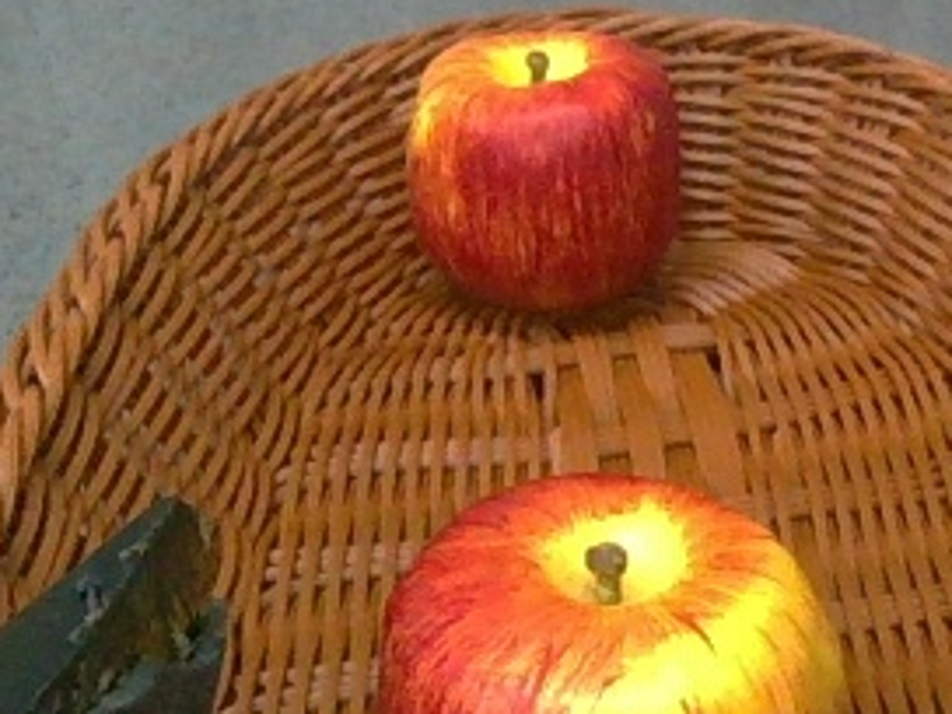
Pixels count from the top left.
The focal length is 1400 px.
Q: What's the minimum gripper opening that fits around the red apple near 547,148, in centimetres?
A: Close to 6.6 centimetres.
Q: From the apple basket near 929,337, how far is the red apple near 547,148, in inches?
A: Approximately 4.4 inches.
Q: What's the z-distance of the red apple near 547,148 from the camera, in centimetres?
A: Roughly 32.4 centimetres.
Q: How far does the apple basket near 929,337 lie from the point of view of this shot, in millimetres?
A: I'd estimate 361 millimetres.
